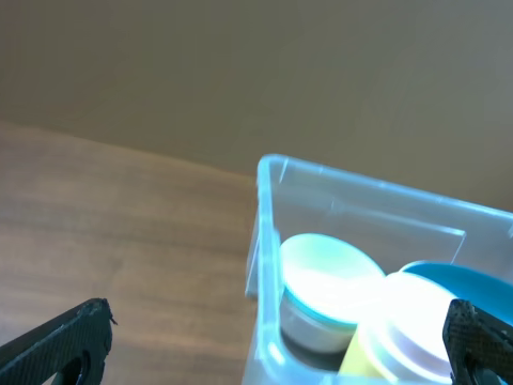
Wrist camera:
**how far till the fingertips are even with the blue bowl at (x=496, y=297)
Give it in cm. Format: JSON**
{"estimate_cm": 23.9}

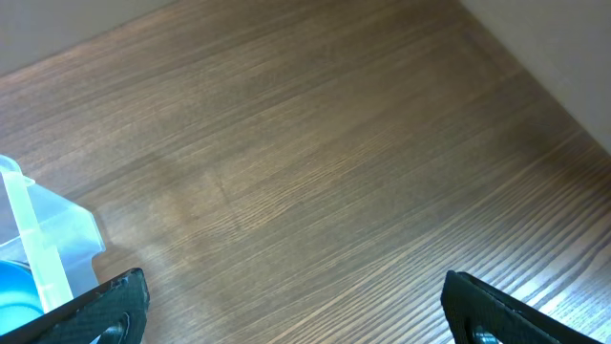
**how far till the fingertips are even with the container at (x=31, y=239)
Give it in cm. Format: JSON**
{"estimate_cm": 12.5}

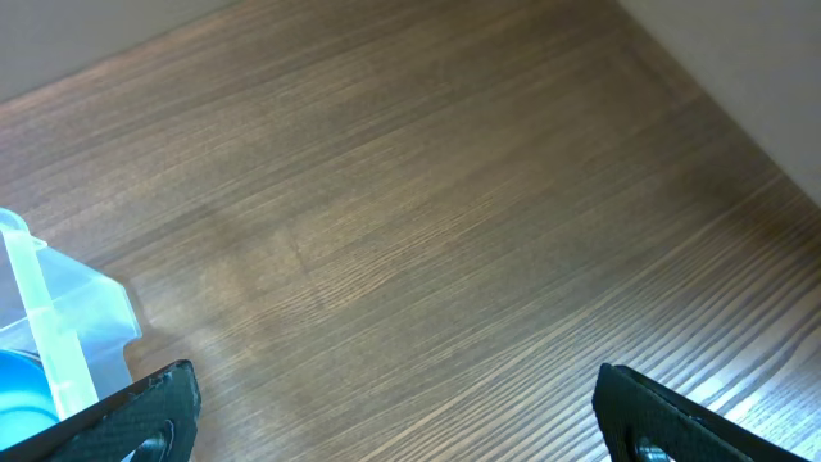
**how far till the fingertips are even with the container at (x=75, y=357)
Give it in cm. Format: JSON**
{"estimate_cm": 12.2}

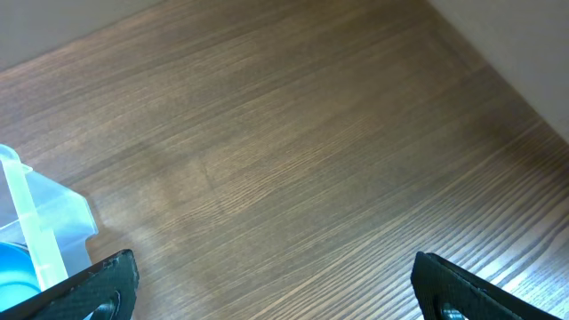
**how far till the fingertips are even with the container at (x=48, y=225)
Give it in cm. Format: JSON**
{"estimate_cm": 15.4}

